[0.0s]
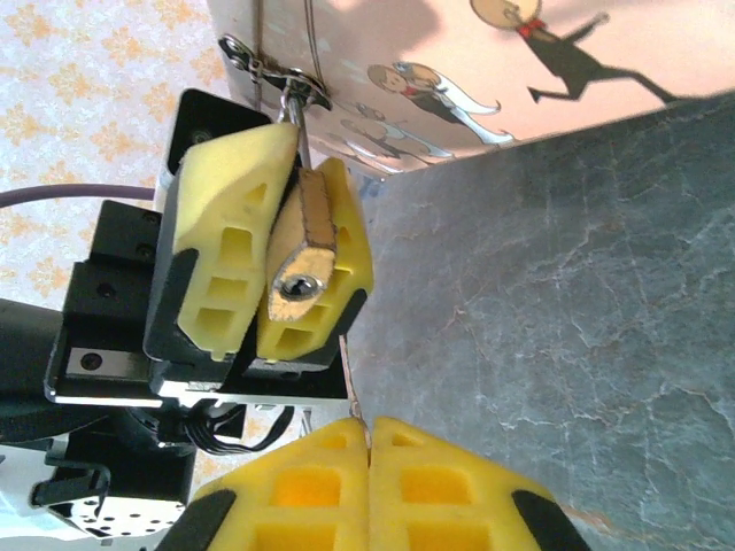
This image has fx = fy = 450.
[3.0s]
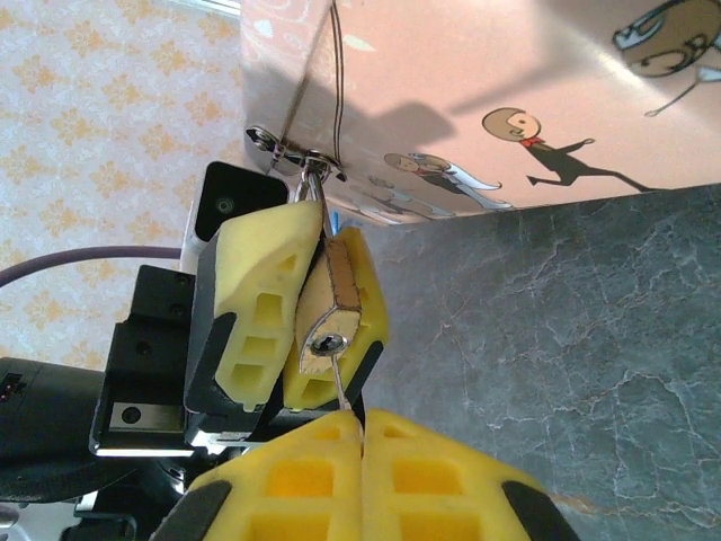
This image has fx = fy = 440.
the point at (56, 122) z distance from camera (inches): 26
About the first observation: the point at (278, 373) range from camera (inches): 6
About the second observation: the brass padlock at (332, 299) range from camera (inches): 5
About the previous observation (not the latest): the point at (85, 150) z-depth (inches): 26
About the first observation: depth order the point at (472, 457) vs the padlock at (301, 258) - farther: padlock at (301, 258)
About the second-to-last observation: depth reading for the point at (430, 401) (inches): 11
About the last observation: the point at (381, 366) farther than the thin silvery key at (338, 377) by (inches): 9
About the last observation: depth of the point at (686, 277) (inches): 5
